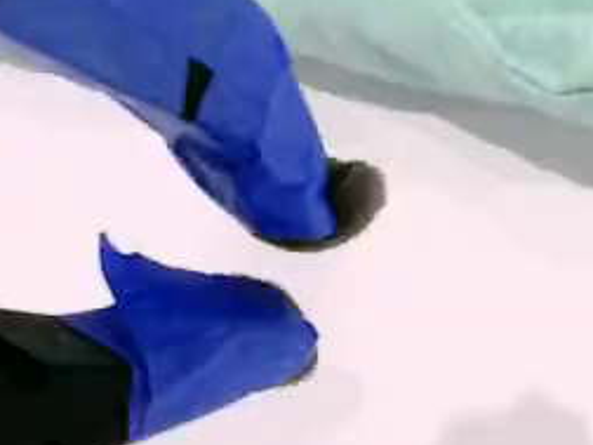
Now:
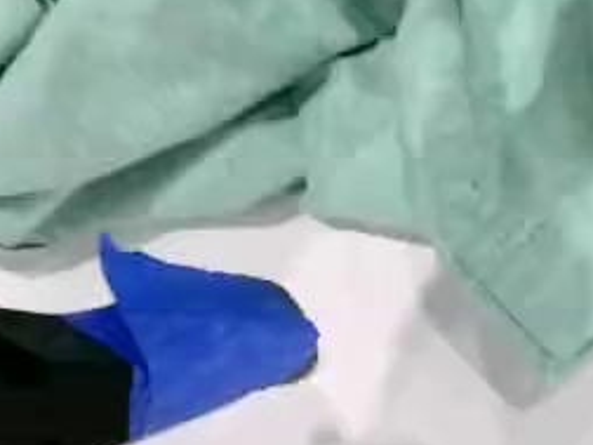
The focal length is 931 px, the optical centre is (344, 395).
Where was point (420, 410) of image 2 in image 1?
out of view
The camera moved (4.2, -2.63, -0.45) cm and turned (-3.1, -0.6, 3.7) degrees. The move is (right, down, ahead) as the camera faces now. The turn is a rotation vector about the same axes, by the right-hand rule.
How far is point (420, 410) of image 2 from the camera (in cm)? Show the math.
Match in image 1: out of view, so can't triangulate
Depth ≈ 16.6 cm
